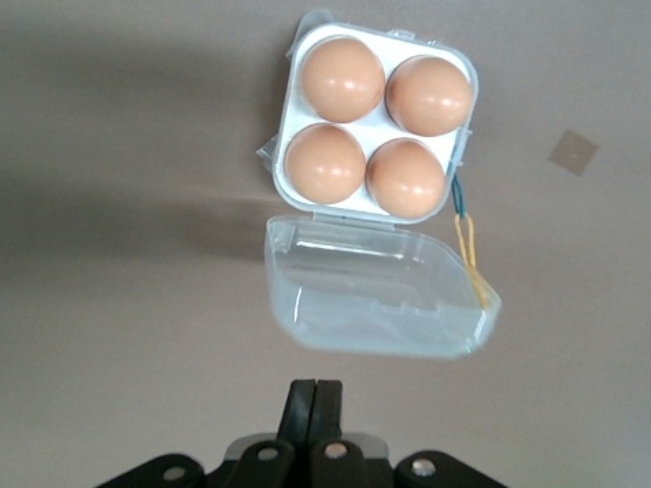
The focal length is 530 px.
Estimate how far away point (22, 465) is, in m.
0.368
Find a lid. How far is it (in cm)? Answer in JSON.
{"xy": [383, 296], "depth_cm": 22.7}
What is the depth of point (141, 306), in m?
0.339
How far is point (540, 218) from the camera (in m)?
0.368
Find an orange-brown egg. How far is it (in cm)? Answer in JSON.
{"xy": [404, 176], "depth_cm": 27.7}
